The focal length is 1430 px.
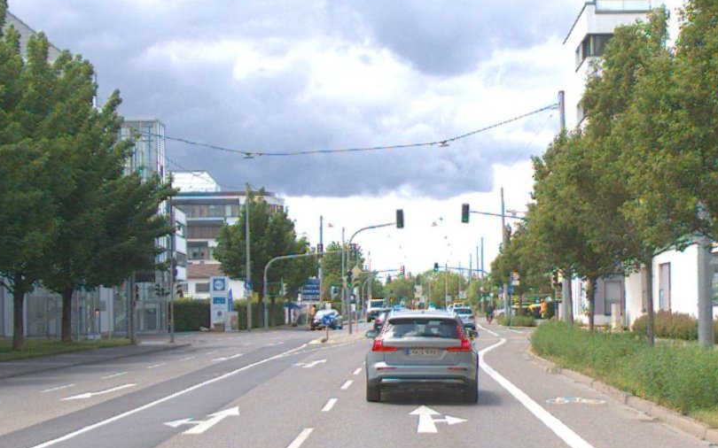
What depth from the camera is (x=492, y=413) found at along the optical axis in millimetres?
19383

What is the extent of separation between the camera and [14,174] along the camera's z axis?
44.4 meters

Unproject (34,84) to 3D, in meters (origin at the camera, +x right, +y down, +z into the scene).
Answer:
(-12.01, -4.89, 54.15)

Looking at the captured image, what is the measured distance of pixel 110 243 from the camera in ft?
205

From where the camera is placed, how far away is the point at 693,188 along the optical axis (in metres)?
21.8

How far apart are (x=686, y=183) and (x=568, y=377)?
291 inches

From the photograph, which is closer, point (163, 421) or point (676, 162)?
point (163, 421)

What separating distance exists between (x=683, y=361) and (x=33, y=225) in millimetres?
35943

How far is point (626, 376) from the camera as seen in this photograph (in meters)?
23.4

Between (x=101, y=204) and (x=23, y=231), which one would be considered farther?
(x=101, y=204)

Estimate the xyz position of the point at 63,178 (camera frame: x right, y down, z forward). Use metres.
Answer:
(-10.64, -1.54, 52.50)

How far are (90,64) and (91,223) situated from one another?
9833mm

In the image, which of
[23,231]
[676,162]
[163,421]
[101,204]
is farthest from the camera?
[101,204]

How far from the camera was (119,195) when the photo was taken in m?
63.1

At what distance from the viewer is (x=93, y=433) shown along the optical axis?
17.7 metres

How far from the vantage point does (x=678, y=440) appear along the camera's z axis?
15798mm

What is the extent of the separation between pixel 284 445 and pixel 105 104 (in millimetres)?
53250

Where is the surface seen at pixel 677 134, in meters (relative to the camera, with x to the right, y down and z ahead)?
(4.93, -1.33, 21.96)

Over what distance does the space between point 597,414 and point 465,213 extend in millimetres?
54759

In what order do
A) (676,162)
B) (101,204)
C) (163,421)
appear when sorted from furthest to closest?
1. (101,204)
2. (676,162)
3. (163,421)

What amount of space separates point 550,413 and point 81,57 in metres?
43.2

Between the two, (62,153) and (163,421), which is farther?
(62,153)

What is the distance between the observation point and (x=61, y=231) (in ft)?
185
